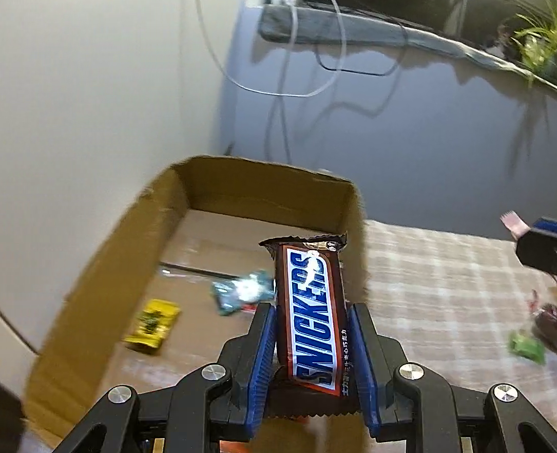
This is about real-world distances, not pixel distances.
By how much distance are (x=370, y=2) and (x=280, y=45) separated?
0.832 m

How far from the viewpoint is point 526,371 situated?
187 mm

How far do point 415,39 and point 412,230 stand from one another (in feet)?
1.444

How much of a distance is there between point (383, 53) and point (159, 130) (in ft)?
1.517

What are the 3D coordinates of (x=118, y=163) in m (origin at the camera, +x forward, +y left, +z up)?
(0.284, 0.162, 0.062)

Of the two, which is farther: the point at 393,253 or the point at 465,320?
the point at 393,253

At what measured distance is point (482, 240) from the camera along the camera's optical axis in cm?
31.6

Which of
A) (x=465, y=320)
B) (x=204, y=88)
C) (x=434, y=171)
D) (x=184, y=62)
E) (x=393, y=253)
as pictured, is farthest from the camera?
(x=434, y=171)

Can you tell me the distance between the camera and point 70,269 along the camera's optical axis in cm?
22.5

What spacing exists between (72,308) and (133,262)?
71mm

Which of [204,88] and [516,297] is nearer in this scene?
[516,297]

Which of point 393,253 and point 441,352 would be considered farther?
point 393,253

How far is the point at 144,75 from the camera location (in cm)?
28.9

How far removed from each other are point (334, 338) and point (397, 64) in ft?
2.042

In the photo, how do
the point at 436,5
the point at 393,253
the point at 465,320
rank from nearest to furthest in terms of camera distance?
the point at 465,320 < the point at 393,253 < the point at 436,5

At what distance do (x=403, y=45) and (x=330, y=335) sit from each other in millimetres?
624

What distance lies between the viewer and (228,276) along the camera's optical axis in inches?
9.84

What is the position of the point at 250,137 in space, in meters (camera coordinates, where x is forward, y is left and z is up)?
(0.715, 0.068, 0.207)

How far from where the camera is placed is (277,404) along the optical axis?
0.097 m

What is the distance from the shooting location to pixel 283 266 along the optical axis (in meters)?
0.124

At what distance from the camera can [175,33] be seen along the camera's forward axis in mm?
323

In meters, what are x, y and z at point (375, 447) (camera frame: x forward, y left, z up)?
(0.155, -0.056, -0.139)

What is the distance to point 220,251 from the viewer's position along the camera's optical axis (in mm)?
271
